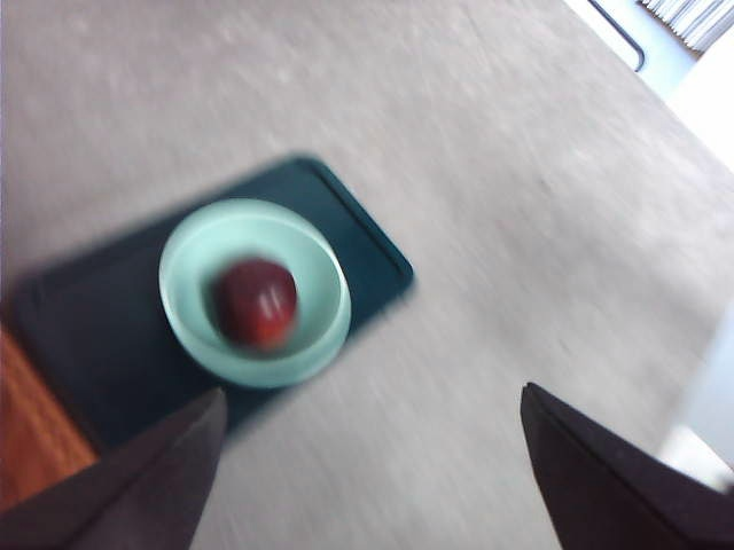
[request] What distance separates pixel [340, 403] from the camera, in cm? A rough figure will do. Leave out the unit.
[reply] 39
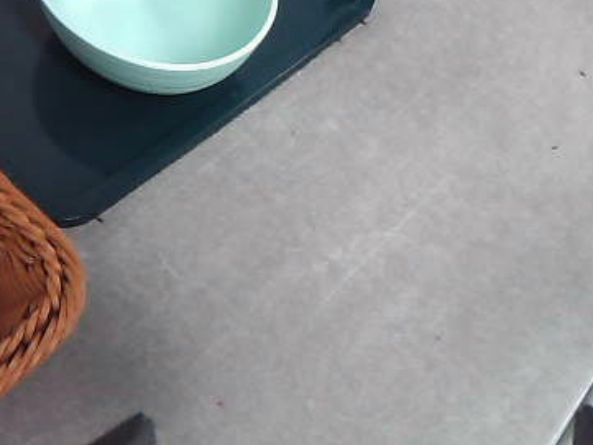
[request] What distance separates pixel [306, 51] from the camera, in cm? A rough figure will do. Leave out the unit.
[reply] 46
